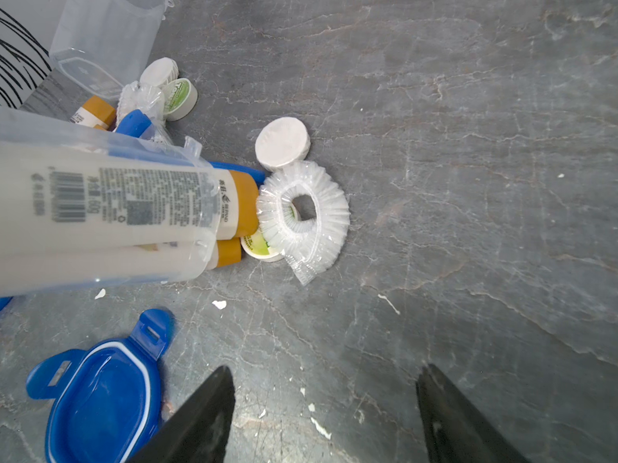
Distance of the green-labelled tin at <258, 243> from the lens?
a) 435 mm
b) 181 mm
c) 280 mm
d) 117 mm
-> b) 181 mm
Depth check: is the point at <335, 229> in front of the white round tin at <281, 142> from the camera's point of view?
a) No
b) Yes
-> b) Yes
What's the additional depth of the point at <127, 58> compared with the point at <462, 92>?
a) 77 mm
b) 119 mm
-> b) 119 mm
Length of the straight line joining the white round tin at <281, 142> and the point at <617, 425>?
a) 234 mm
b) 129 mm
-> a) 234 mm
What is the distance between the camera and the point at <112, 381>?
a) 309 mm
b) 193 mm
c) 497 mm
-> b) 193 mm
